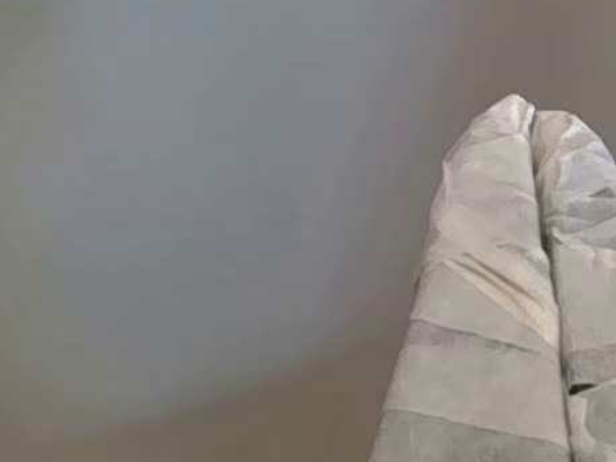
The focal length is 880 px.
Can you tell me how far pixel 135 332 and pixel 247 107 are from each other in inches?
4.91

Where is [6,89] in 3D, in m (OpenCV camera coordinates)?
(-0.096, -0.047, 0.304)

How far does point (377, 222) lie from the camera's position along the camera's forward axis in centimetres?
43.0

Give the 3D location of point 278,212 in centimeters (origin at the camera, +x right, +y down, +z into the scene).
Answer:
(-1.1, -0.9, 39.7)

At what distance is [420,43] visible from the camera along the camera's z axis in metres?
0.36

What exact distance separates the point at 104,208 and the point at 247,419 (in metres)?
0.19

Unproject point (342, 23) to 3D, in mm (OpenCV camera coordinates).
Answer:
(14, -81, 340)

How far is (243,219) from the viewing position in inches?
15.35

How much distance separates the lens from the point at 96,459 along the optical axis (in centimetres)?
46.6

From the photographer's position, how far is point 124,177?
34.8 centimetres

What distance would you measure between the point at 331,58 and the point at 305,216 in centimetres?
8.4

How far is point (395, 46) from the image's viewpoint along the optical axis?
1.177 ft

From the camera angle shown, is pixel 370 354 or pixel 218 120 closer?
pixel 218 120

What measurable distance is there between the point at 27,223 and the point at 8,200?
0.01m

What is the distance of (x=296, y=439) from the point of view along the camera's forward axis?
0.54 meters

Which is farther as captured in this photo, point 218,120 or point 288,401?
point 288,401

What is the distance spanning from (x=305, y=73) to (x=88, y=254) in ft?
0.37

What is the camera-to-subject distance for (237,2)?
315mm

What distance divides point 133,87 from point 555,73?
0.20 meters

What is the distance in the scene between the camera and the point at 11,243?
1.142 feet
